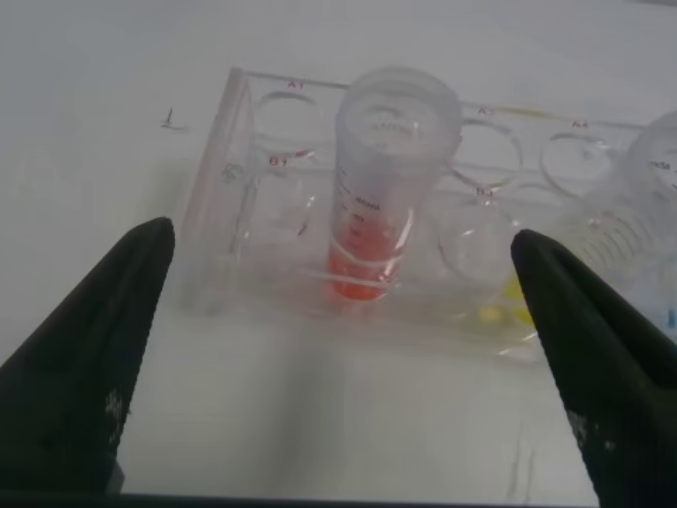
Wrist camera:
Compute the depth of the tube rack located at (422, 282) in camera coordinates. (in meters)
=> 0.216 m
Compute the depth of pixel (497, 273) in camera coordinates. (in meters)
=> 0.216 m
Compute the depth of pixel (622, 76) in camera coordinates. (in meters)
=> 0.291 m
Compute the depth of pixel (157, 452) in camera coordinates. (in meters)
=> 0.182 m
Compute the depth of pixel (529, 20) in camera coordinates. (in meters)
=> 0.307 m
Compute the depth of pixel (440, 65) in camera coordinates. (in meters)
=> 0.285 m
